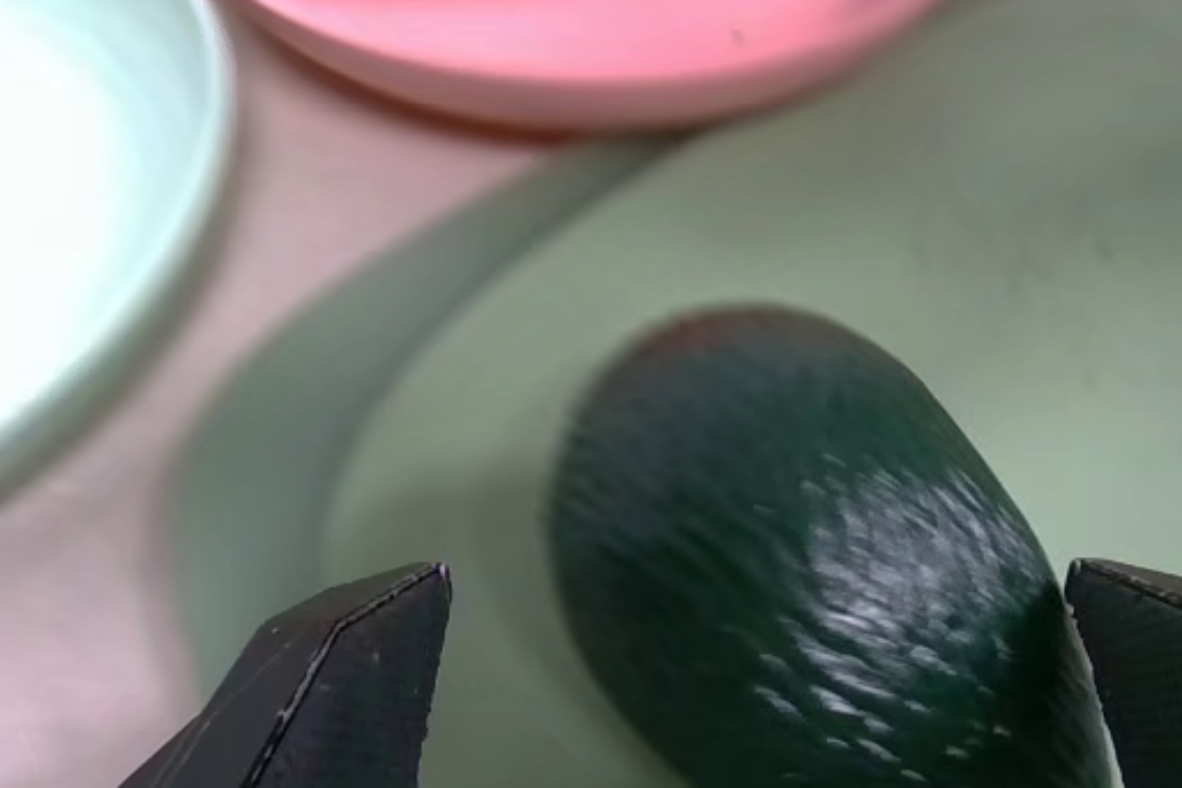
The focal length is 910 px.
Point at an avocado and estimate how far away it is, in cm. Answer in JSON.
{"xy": [830, 648], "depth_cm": 9.2}
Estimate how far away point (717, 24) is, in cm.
21.3
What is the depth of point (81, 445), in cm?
15.0
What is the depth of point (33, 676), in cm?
13.2
